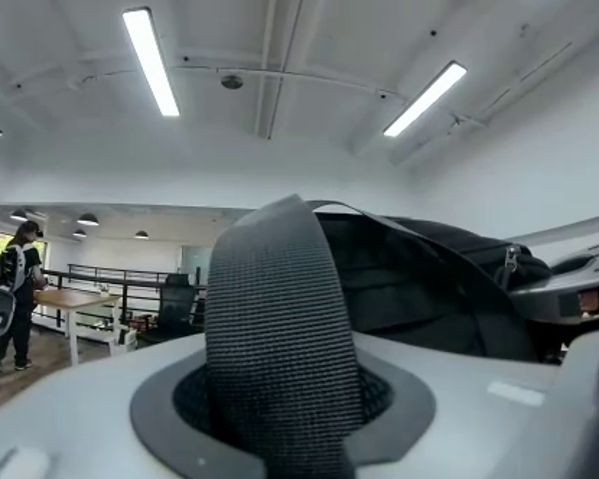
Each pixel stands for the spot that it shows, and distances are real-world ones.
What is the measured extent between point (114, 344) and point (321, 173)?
4088 mm

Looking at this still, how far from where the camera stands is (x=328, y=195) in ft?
12.074

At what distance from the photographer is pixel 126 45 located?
1.517 metres

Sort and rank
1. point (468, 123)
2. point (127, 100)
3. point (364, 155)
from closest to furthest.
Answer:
point (127, 100)
point (468, 123)
point (364, 155)

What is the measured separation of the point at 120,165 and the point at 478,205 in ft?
18.954

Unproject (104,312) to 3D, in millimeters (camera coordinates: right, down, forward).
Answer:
(-3176, 1282, 2742)

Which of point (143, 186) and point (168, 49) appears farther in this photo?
point (143, 186)

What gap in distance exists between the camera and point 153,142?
2975mm

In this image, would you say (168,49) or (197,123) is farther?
(197,123)

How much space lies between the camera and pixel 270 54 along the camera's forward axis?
6.604 feet

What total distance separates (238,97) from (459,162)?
3.734 meters

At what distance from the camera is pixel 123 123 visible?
2818 millimetres

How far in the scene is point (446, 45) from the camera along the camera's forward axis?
1.715 m

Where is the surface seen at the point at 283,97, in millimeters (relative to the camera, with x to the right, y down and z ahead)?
(-195, -1959, 2631)

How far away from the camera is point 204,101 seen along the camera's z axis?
9.047 feet

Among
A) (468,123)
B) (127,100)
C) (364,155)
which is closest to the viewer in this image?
(127,100)

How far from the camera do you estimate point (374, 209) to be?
386.2 centimetres

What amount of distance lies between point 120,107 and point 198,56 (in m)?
1.848

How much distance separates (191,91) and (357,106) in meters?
2.498

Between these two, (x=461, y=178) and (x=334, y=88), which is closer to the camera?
(x=334, y=88)

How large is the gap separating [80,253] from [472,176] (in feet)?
34.559

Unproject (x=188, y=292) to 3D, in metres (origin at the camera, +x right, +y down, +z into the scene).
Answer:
(-1.484, 0.733, 2.693)

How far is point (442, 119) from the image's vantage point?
9.488ft
